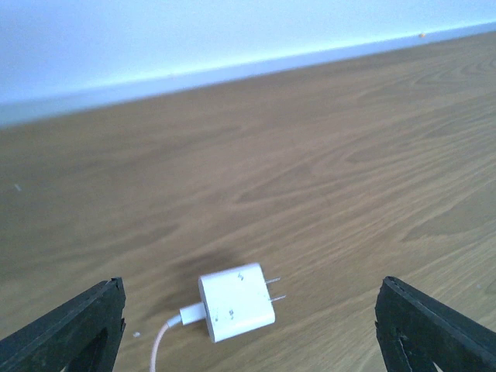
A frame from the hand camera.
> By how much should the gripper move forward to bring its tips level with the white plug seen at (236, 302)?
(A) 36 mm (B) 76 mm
(B) 76 mm
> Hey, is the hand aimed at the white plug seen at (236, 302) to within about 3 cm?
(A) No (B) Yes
(A) No
